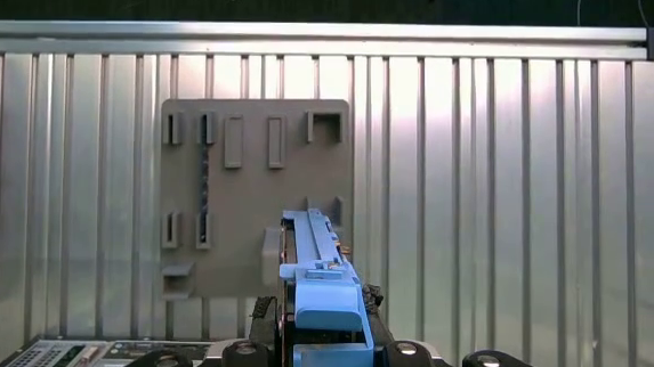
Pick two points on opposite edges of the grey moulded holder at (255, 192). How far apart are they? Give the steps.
True size ≈ 21.0 cm
Edges: (160, 199), (352, 199)
Size in pixels = 352 - 160 = 192 px
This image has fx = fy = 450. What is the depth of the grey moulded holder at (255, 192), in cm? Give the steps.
Depth = focal length · true size / size in pixels = 450 · 21.0 / 192 = 49.2 cm
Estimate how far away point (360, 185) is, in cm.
50.6
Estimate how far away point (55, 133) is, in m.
0.504
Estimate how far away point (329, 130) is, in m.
0.499
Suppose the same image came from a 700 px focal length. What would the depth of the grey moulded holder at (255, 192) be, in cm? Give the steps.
Depth = focal length · true size / size in pixels = 700 · 21.0 / 192 = 76.6 cm
